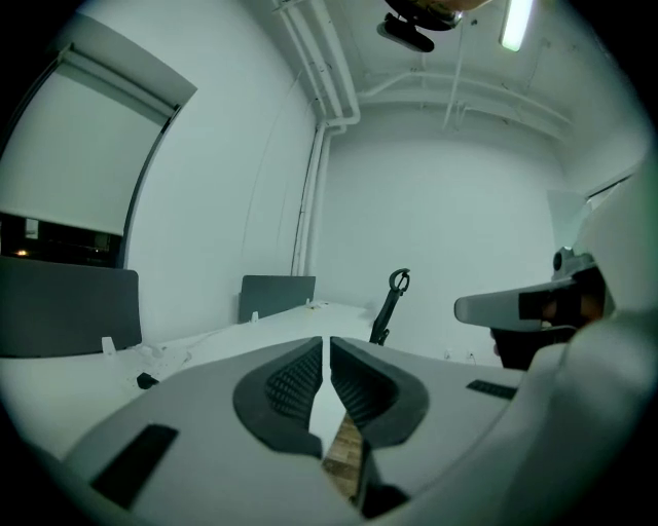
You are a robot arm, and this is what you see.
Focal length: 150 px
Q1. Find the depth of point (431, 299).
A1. It's roughly 1.3 metres from the lens.

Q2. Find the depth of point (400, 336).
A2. It's roughly 1.4 metres from the lens.

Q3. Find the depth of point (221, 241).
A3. It's roughly 0.7 metres from the lens.

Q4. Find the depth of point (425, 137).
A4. It's roughly 1.4 metres from the lens.

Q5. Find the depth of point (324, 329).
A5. It's roughly 0.8 metres from the lens.

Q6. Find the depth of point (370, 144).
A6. It's roughly 1.6 metres from the lens.

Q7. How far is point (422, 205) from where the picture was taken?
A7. I'd say 1.4 metres.

